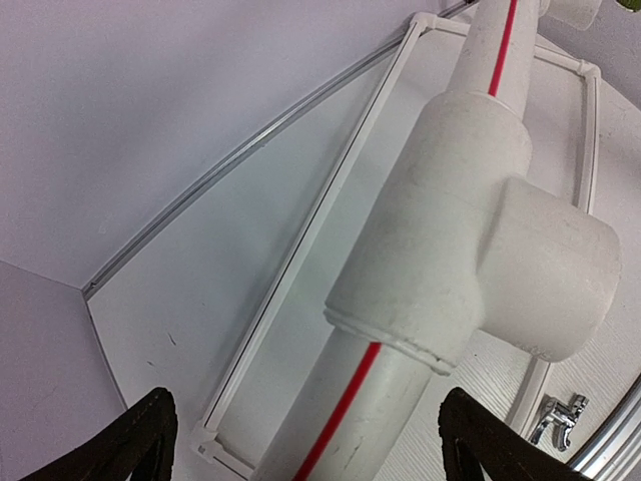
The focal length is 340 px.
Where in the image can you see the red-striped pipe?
[401,392]

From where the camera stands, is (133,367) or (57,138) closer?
(57,138)

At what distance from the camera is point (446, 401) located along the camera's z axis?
9.1 centimetres

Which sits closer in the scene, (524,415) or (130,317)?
(524,415)

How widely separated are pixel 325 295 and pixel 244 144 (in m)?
0.32

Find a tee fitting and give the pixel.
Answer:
[451, 231]

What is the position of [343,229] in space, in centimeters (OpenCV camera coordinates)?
(4.5, -0.6, 49.7)

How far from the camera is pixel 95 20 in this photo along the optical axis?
305mm

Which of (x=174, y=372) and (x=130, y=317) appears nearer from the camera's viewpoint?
(x=174, y=372)

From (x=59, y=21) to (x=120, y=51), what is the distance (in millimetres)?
98

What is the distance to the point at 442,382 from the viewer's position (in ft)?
1.28

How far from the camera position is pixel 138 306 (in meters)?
0.55

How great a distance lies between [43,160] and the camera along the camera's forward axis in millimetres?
388

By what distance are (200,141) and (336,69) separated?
29.4cm

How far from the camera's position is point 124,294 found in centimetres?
56.2

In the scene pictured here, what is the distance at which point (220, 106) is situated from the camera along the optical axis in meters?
0.53

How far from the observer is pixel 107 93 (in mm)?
390

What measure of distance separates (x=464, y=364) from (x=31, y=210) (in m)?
0.68

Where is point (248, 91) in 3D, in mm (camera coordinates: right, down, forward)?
(-108, -243, 542)
